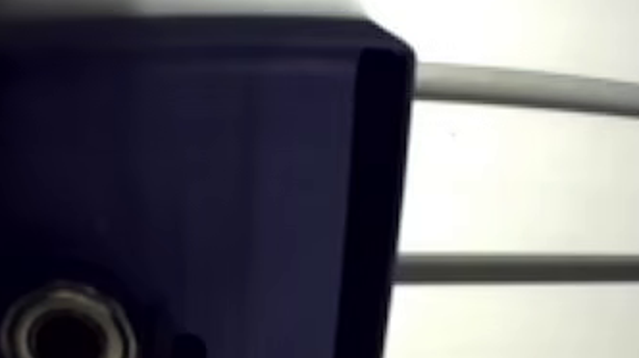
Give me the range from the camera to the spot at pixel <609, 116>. 7.4 in.
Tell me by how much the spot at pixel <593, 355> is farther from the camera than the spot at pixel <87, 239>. 1.9 in.
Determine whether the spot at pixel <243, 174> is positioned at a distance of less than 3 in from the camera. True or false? False.
